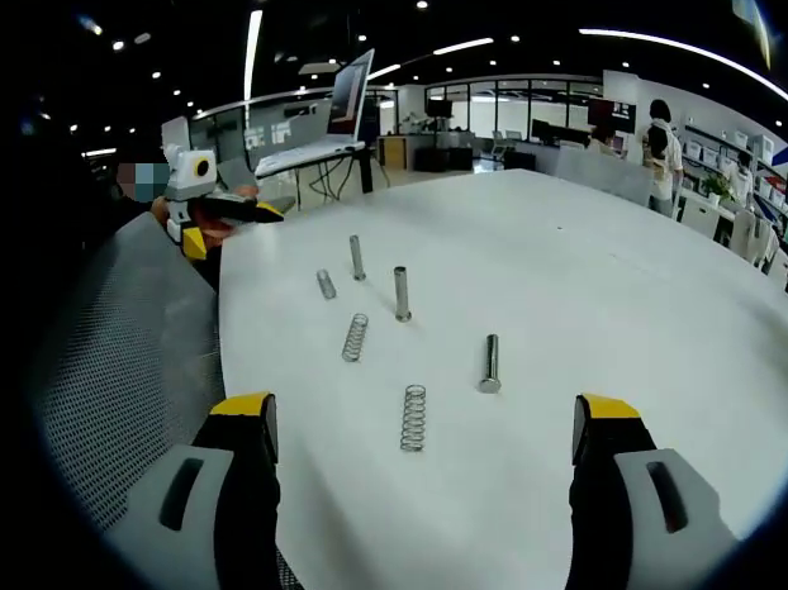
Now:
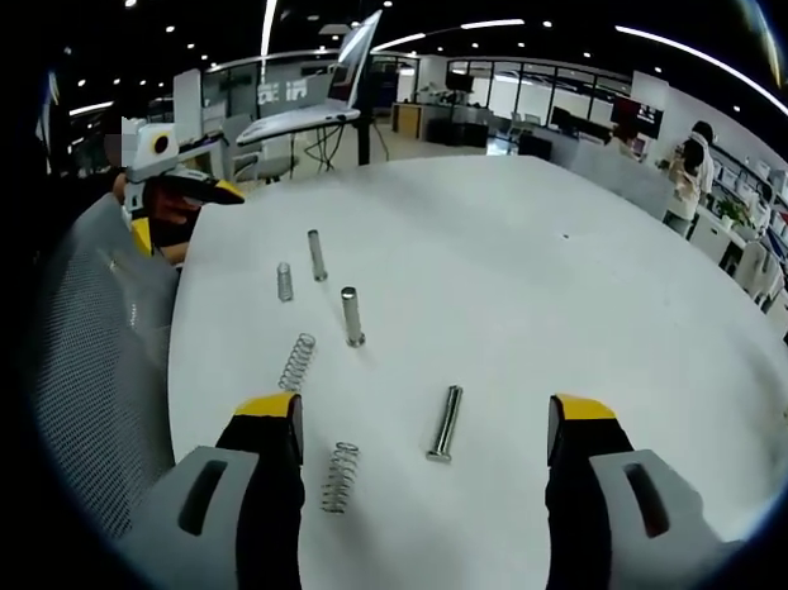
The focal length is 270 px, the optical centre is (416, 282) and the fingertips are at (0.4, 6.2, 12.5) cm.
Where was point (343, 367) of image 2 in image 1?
[397, 336]
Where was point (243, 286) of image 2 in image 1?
[287, 292]
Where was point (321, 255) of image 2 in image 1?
[360, 258]
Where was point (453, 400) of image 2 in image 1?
[492, 344]
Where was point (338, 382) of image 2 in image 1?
[395, 347]
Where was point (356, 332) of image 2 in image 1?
[404, 308]
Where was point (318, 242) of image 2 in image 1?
[358, 246]
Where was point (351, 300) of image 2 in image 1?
[402, 277]
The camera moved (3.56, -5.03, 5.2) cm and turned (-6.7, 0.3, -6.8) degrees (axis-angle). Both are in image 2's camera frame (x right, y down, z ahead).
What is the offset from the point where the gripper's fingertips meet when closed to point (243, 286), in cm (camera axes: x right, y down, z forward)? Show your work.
In image 1: (287, 292)
Lens distortion: too large to triangulate
Estimated depth: about 27.1 cm
Right of the camera: about -20.4 cm
Down from the camera: about 0.5 cm
Offset = (right, down, depth) - fingertips = (-20.4, 0.5, 27.1) - (0.4, 6.2, 12.5) = (-20.8, -5.7, 14.6) cm
Between the fingers? no
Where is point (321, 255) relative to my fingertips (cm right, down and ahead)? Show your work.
In image 1: (360, 258)
Lens distortion: too large to triangulate
Estimated depth: about 27.2 cm
Right of the camera: about -10.1 cm
Down from the camera: about -2.9 cm
Offset = (right, down, depth) - fingertips = (-10.1, -2.9, 27.2) - (0.4, 6.2, 12.5) = (-10.5, -9.1, 14.7) cm
Between the fingers? no
